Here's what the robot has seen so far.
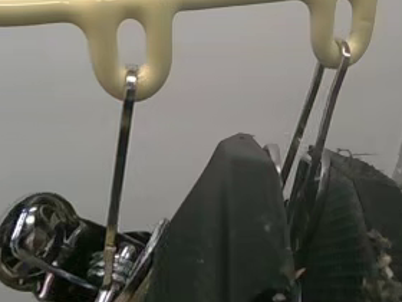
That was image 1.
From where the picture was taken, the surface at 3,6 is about 91 mm away.
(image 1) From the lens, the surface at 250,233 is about 69 mm away.
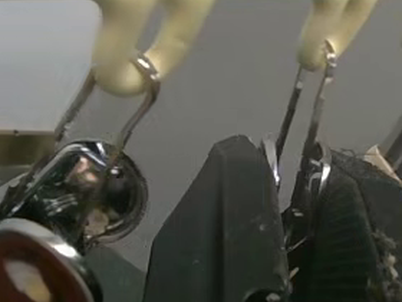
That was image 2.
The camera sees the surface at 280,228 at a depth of 73 mm.
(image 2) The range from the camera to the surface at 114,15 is 84 mm.
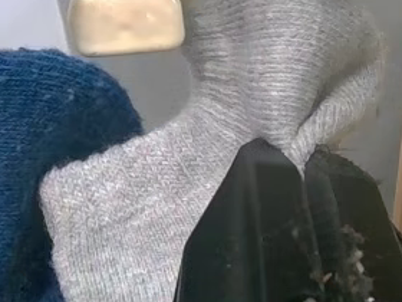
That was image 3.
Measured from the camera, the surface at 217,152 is 104 mm away.
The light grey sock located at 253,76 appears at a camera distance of 99 mm.
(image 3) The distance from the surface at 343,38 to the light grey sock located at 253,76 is 18 mm.
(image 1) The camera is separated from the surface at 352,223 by 75 mm.
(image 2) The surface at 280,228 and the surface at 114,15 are 39 mm apart.
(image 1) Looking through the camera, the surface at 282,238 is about 69 mm away.
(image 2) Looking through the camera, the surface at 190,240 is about 72 mm away.
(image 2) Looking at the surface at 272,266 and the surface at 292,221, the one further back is the surface at 292,221.
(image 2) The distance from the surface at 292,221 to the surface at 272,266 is 24 mm.
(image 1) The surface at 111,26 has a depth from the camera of 98 mm.
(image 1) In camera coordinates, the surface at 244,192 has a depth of 76 mm.
